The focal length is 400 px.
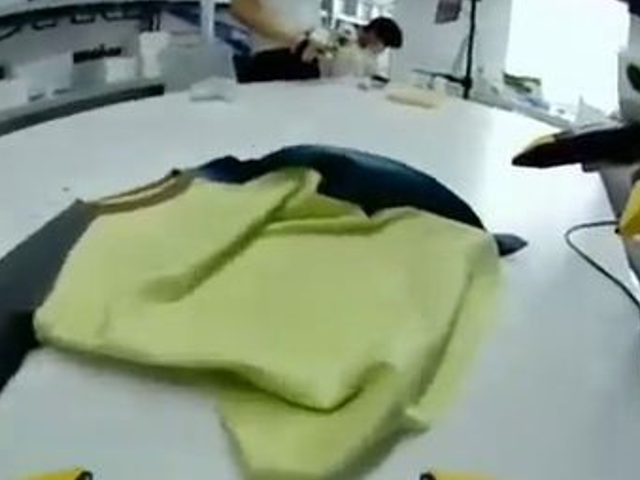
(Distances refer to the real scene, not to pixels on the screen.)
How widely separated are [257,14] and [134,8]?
168.6cm

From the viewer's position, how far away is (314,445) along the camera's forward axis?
14.7cm

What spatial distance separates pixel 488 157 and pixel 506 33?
17.444 feet

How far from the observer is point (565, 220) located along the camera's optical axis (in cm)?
47.9

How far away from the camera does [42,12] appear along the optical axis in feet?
5.523

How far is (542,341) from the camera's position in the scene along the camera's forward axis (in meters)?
0.248

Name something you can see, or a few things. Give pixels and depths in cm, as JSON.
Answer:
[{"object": "garment", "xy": [284, 308], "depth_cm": 24.3}]

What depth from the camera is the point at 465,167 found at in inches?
24.56

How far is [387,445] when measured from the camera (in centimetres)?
16.7

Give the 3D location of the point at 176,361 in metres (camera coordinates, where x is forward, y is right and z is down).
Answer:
(0.180, -0.069, 0.059)

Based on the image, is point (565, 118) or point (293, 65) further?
point (565, 118)

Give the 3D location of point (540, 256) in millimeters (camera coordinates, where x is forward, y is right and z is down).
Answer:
(369, 228, 8)

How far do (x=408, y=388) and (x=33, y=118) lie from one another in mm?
2632

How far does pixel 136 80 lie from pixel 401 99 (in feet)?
5.328

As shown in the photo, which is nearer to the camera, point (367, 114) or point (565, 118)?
point (367, 114)

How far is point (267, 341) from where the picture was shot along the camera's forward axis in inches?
8.34

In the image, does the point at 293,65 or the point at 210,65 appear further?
the point at 210,65

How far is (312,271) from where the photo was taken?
11.31 inches
